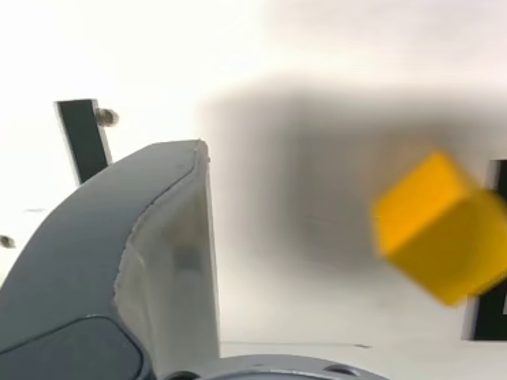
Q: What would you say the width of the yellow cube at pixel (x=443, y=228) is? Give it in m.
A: 0.056 m.
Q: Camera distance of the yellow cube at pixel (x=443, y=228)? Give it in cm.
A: 20.1 cm.
